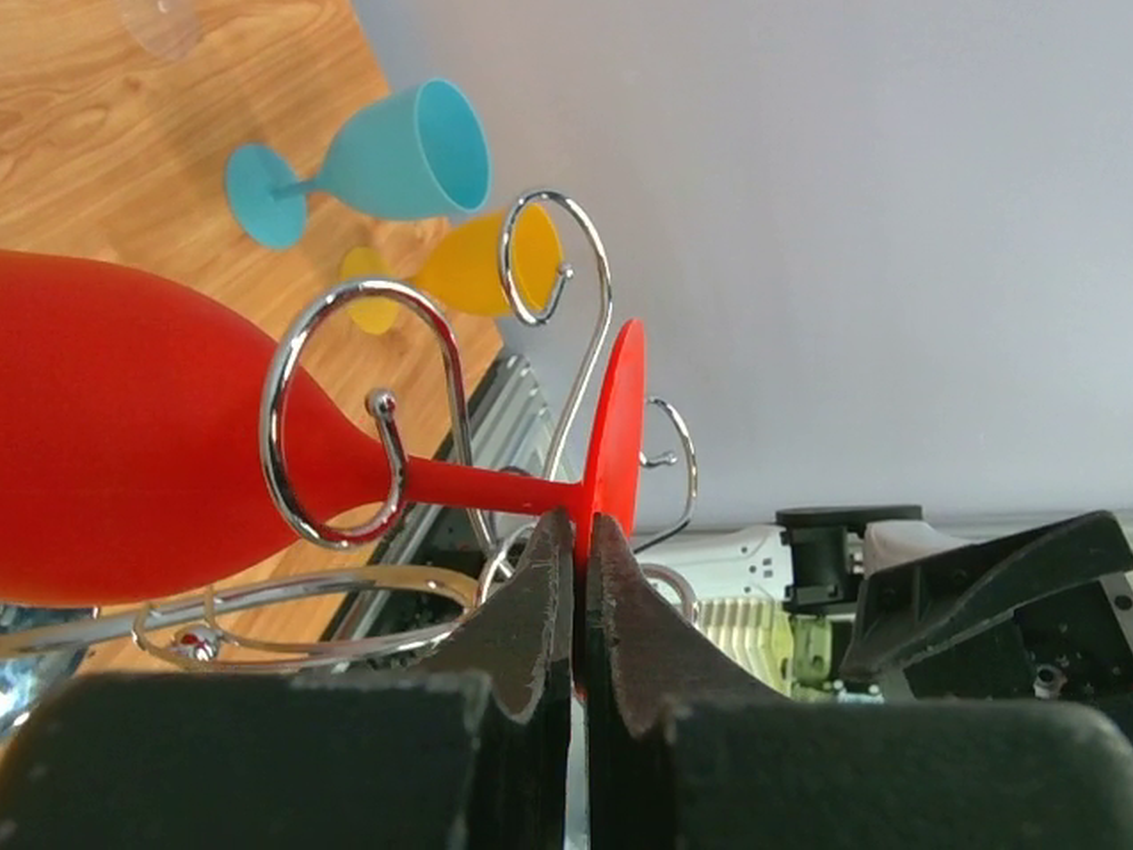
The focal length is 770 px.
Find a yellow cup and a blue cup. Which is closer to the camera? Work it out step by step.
Yellow cup: pixel (454, 280), depth ≈ 60.0 cm
Blue cup: pixel (408, 166), depth ≈ 47.4 cm
Compare the depths: 47.4 < 60.0
Closer to the camera: blue cup
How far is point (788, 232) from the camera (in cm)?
73.1
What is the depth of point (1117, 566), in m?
0.287
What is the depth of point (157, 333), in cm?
14.8
